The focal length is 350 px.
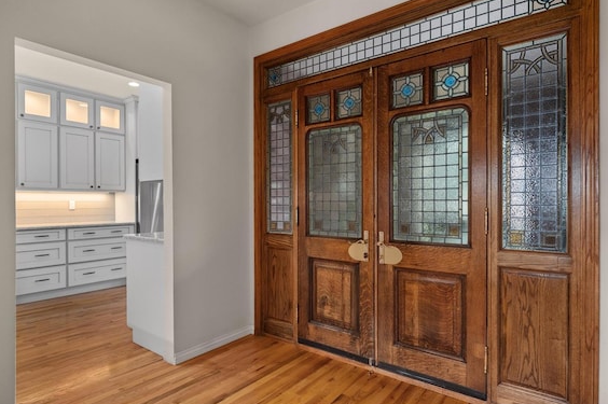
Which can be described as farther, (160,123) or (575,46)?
(160,123)

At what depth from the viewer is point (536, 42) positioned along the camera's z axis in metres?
2.14

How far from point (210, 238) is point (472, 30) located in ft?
8.28

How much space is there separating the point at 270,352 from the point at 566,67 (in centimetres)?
289

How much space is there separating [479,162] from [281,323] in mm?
2175

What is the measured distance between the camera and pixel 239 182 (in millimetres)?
3387

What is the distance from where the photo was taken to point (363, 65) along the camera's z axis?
9.15 feet

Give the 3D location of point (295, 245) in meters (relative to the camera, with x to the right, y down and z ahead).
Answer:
(-0.08, 0.39, 3.15)

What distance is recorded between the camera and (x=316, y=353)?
9.89 feet

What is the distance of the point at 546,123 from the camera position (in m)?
2.10

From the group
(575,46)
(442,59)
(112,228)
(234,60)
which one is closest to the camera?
(575,46)

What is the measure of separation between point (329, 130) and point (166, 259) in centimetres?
172

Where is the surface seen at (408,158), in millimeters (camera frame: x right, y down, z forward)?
(753, -314, 2595)

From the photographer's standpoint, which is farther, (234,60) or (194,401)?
(234,60)

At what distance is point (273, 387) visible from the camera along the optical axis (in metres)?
2.47

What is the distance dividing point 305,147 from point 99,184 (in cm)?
412

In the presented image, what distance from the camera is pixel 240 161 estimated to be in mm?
3393

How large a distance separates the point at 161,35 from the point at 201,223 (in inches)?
60.7

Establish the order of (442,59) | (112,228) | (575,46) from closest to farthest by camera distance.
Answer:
(575,46)
(442,59)
(112,228)

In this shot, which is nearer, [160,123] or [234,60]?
[234,60]

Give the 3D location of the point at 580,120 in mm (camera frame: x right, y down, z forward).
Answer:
(1498, -445, 1975)

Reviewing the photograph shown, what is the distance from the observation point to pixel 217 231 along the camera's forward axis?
10.4 ft

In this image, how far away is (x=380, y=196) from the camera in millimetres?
2690
